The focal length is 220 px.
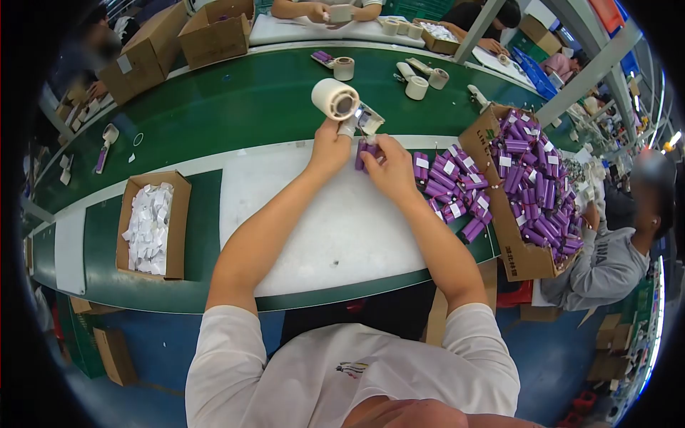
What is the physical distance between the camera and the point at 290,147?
434 mm

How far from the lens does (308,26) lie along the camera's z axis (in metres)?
0.537

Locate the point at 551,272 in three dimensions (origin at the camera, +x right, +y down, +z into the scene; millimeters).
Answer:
(410, 128, 309)

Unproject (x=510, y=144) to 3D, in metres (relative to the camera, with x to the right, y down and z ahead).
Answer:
(0.350, -0.153, 0.389)

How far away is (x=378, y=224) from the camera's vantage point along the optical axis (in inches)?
16.84

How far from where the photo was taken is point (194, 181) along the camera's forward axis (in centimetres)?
37.7

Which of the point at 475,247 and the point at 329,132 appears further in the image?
the point at 475,247

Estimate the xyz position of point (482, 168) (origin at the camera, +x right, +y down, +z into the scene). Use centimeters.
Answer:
(30.9, -10.6, 46.3)

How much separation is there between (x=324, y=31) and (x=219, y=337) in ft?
2.671

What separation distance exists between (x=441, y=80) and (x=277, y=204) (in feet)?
2.024

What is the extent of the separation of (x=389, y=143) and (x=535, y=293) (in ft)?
3.523

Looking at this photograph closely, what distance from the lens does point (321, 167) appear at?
0.337m

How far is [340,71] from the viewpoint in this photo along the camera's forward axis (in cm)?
50.4

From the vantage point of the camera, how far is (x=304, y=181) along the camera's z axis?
0.336m

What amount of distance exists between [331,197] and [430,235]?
20.1 centimetres

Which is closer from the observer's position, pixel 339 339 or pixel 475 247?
pixel 339 339

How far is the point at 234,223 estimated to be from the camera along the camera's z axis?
0.372 meters

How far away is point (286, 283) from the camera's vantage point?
0.361 m

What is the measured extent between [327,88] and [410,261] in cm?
33.3

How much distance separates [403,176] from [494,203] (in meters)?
0.287
